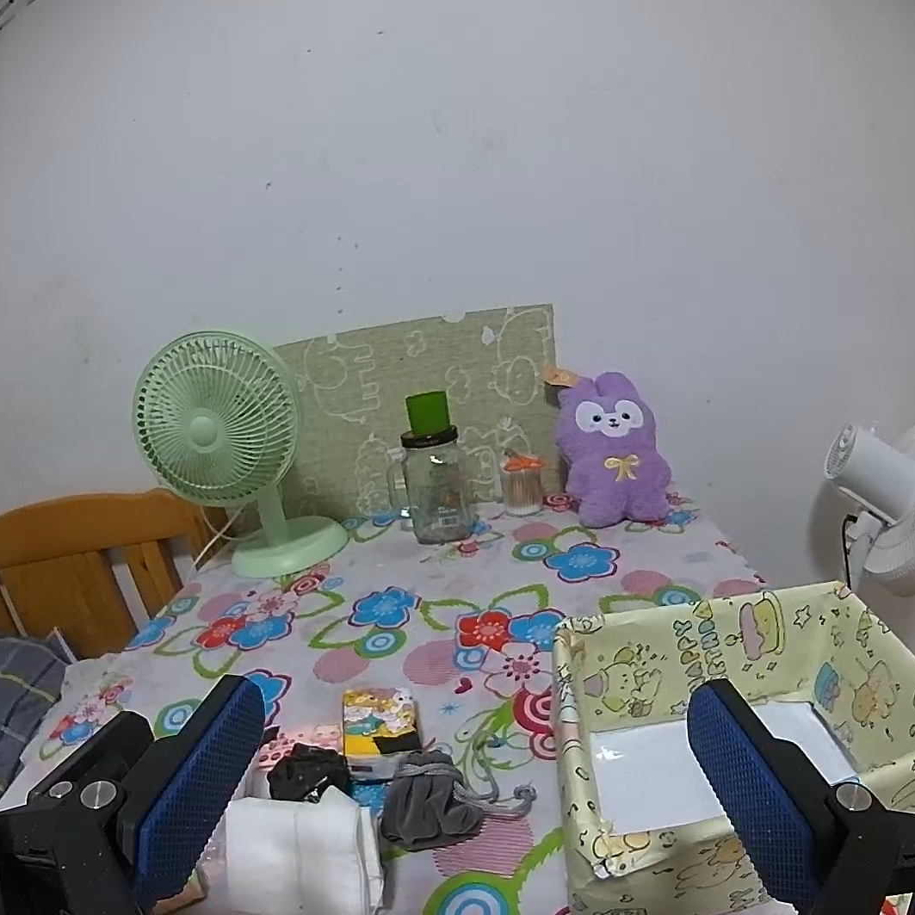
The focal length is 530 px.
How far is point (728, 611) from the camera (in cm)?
29.0
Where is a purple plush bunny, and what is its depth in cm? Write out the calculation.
Location: (606, 427)
Edge pixels: (566, 460), (655, 440)
Span in the image = sqrt((655 - 566)^2 + (460 - 440)^2) = 91 px
Physical span ≈ 12.2 cm
Distance = focal length * physical span / span in the image = 530 * 12.2 / 91 = 71.1 cm
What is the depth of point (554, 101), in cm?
57.3
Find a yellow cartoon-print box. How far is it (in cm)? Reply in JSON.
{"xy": [812, 645], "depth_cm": 29.3}
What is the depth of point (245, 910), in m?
0.215
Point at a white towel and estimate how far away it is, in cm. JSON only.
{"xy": [295, 859], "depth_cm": 22.6}
